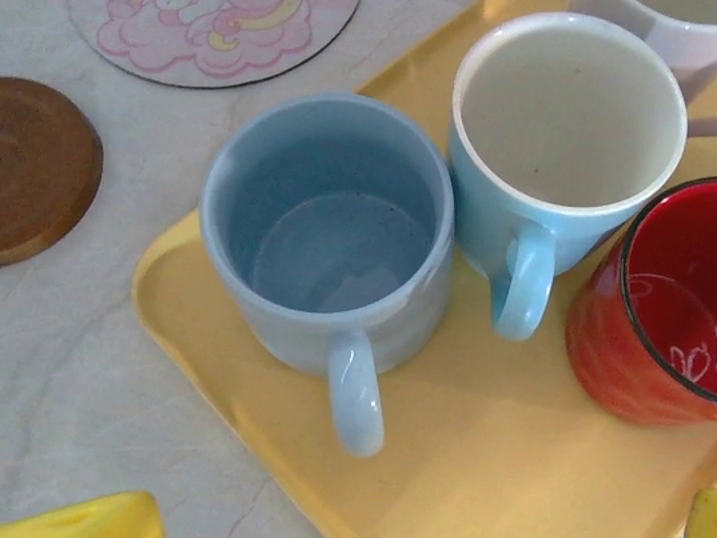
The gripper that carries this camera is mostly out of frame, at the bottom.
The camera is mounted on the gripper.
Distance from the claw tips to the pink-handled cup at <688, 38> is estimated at 205 mm.
